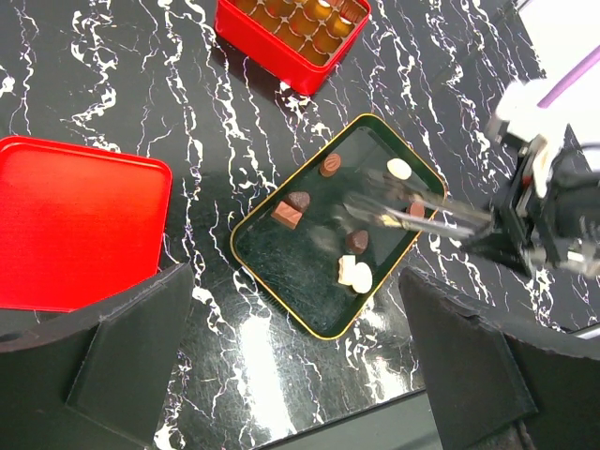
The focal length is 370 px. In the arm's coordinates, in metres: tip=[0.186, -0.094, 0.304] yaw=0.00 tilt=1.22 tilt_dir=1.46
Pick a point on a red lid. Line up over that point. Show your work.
Red lid: pixel (84, 210)
Going straight down, the gripper lands at: (217, 326)
Offset right in the image ~ -0.158 m
Offset up in the image ~ 0.120 m
Image right, in the arm's axes = (cos(yaw), sin(yaw)) = (cos(0.00), sin(0.00)) = (1.000, 0.000)
Image up, in the arm's axes = (-sin(yaw), cos(yaw)) = (0.000, 1.000)
Move = offset right * image right + offset up * image up = -0.158 * (1.000, 0.000) + 0.120 * (0.000, 1.000) = (-0.158, 0.120) m
Target = tip + move = (0.186, -0.094) + (-0.158, 0.120) = (0.028, 0.026) m
Length of the move = sqrt((-0.158)**2 + 0.120**2) = 0.198 m
Lined up to begin with (within 0.02 m)? 0.198 >= 0.02, so no
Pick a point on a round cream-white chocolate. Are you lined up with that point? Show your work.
Round cream-white chocolate: pixel (398, 168)
Going straight down, the gripper lands at: (217, 326)
Offset right in the image ~ 0.249 m
Offset up in the image ~ 0.241 m
Image right, in the arm's axes = (cos(yaw), sin(yaw)) = (cos(0.00), sin(0.00)) = (1.000, 0.000)
Image up, in the arm's axes = (-sin(yaw), cos(yaw)) = (0.000, 1.000)
Move = offset right * image right + offset up * image up = 0.249 * (1.000, 0.000) + 0.241 * (0.000, 1.000) = (0.249, 0.241) m
Target = tip + move = (0.186, -0.094) + (0.249, 0.241) = (0.435, 0.147) m
Length of the move = sqrt(0.249**2 + 0.241**2) = 0.347 m
Lined up (within 0.02 m)? 0.347 >= 0.02, so no
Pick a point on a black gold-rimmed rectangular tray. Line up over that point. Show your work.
Black gold-rimmed rectangular tray: pixel (292, 262)
Going straight down, the gripper lands at: (217, 326)
Offset right in the image ~ 0.087 m
Offset up in the image ~ 0.081 m
Image right, in the arm's axes = (cos(yaw), sin(yaw)) = (cos(0.00), sin(0.00)) = (1.000, 0.000)
Image up, in the arm's axes = (-sin(yaw), cos(yaw)) = (0.000, 1.000)
Move = offset right * image right + offset up * image up = 0.087 * (1.000, 0.000) + 0.081 * (0.000, 1.000) = (0.087, 0.081) m
Target = tip + move = (0.186, -0.094) + (0.087, 0.081) = (0.273, -0.013) m
Length of the move = sqrt(0.087**2 + 0.081**2) = 0.119 m
Lined up to begin with (within 0.02 m)? 0.119 >= 0.02, so no
